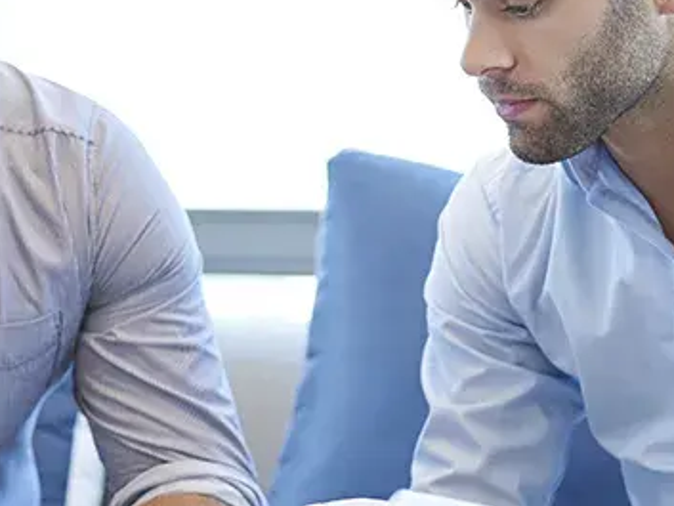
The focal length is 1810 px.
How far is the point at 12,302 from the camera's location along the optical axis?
174 centimetres

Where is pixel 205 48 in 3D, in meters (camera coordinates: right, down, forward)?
(-0.20, -0.30, 2.68)

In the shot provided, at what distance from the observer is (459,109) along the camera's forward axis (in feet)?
8.61

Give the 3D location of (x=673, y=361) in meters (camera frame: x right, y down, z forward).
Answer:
(0.29, 0.09, 1.58)

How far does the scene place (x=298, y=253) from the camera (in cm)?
262

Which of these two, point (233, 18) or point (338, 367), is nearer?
point (338, 367)

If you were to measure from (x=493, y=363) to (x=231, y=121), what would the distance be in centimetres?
109

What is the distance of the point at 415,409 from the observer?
1.88m

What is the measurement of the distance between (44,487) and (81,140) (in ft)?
1.40

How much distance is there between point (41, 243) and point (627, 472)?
0.60m

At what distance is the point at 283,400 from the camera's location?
2120 mm

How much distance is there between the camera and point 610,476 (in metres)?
1.85

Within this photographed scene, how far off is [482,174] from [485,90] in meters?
0.19

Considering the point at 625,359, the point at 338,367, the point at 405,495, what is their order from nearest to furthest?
the point at 405,495, the point at 625,359, the point at 338,367

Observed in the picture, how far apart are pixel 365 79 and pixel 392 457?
903 millimetres

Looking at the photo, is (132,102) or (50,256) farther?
(132,102)

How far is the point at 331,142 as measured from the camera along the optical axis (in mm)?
2657

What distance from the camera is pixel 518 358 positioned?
66.5 inches

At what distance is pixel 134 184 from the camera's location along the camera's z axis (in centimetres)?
179

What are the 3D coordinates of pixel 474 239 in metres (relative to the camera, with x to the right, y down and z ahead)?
(0.13, -0.01, 1.67)

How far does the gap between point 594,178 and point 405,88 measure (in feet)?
3.57

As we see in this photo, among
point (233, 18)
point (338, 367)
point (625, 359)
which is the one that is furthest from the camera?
point (233, 18)

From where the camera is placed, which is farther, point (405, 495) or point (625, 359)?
point (625, 359)
